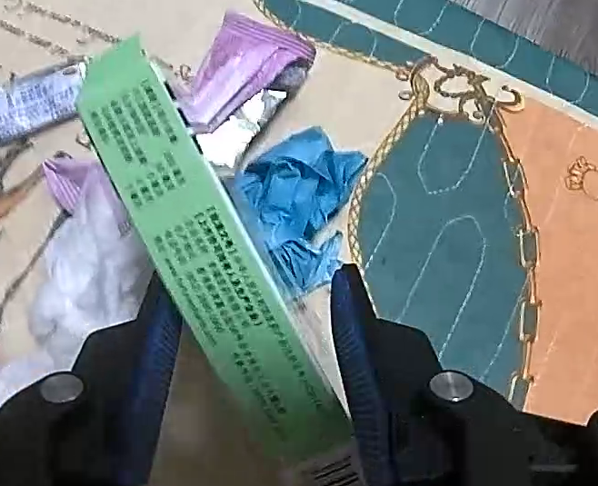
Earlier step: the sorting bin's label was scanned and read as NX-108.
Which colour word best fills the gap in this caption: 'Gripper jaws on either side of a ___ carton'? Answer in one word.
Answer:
Green
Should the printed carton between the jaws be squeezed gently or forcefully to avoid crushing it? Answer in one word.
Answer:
Gently
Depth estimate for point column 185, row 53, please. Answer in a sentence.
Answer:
Point column 185, row 53 sits 23.1cm from the camera.
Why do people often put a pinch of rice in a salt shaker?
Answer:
The rice absorbs moisture and helps keep the salt from clumping.
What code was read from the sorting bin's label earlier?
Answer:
The sorting bin's label read NX-108.
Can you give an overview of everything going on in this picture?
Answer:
A slim green carton with printed text lies at an angle between two dark gripper jaws. Around it are a crumpled blue piece of material, pink and silvery wrappers, a clump of white material and a blue-and-white packet. They rest on a patterned surface in beige, teal and orange with gold chain designs.
